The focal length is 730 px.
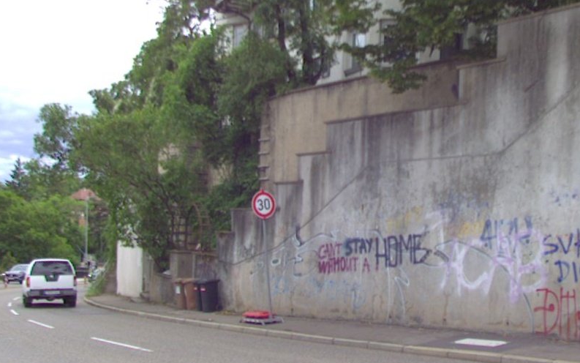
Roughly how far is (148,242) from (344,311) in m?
10.4

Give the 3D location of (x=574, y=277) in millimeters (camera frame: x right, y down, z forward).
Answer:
(4629, 1502, 11433)

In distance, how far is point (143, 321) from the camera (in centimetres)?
2123

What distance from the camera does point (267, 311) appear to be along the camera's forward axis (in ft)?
60.6

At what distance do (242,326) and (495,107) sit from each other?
779 centimetres

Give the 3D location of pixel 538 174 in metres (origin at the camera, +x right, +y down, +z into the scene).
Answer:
(4.23, -0.12, 12.14)

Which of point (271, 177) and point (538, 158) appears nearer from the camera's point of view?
point (538, 158)

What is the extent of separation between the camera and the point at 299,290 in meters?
17.4

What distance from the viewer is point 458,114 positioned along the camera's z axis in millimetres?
13661

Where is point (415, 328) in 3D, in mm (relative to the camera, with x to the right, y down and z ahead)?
(2518, 2841, 14216)

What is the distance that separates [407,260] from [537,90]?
13.8ft

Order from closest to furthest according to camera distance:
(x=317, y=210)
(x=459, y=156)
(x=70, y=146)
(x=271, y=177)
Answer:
(x=459, y=156) → (x=317, y=210) → (x=271, y=177) → (x=70, y=146)

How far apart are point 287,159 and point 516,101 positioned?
9.69 metres

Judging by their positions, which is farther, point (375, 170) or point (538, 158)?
point (375, 170)

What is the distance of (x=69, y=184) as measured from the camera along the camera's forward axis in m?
25.6

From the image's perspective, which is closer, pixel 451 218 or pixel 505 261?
pixel 505 261

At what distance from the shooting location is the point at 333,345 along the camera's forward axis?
44.2ft

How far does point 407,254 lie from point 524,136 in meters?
3.47

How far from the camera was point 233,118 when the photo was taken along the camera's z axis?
2558 centimetres

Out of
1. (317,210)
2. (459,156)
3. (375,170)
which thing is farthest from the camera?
(317,210)

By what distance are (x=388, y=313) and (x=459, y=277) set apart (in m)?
2.08

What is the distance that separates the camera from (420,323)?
556 inches

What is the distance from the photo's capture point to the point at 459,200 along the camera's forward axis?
1352 centimetres
